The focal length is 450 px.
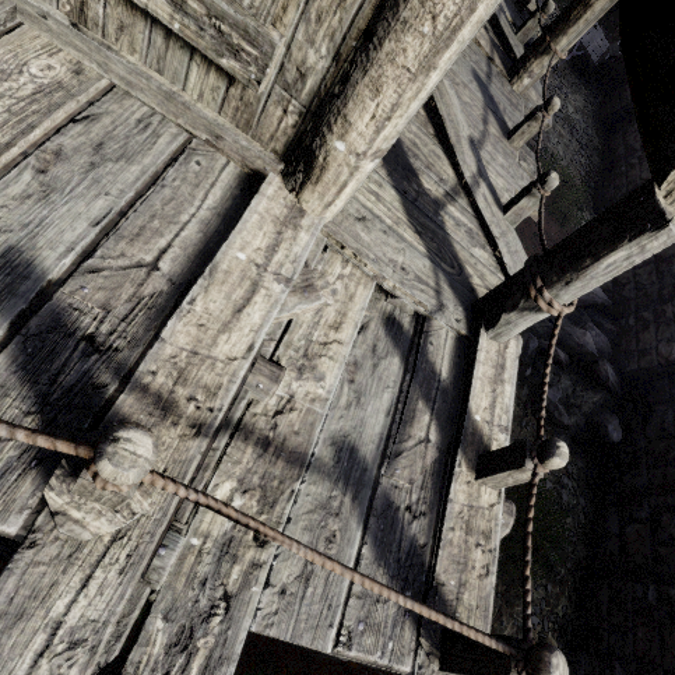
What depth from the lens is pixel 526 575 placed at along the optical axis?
8.59 feet

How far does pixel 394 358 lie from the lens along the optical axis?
3.51 meters

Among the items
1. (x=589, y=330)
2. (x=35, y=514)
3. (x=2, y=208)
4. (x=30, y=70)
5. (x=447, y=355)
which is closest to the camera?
(x=35, y=514)

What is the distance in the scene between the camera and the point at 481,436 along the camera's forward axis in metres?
3.49

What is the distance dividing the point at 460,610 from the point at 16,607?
2378 mm

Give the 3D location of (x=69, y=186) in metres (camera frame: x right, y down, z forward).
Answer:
(-1.43, -0.82, 2.45)

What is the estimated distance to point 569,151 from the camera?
11588mm

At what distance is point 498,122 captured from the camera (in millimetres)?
5580

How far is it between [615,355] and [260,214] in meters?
7.91

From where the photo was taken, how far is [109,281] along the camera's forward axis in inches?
95.0

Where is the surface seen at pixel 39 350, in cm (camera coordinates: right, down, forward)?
(-137, 4, 220)

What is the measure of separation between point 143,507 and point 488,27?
7.94m

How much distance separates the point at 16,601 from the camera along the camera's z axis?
1953 mm

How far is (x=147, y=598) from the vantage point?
232cm

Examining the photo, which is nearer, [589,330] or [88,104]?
[88,104]

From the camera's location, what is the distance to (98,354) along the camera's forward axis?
232 centimetres

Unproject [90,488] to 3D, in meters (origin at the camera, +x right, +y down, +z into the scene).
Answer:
(-0.91, 0.55, 1.80)

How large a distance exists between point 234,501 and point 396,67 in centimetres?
244

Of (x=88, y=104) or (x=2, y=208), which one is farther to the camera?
(x=88, y=104)

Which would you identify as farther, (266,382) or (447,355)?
(447,355)

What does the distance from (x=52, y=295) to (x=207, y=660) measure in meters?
1.90

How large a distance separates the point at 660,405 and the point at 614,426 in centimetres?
88

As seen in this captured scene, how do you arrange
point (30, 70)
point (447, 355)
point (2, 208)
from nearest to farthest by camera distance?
point (2, 208), point (30, 70), point (447, 355)
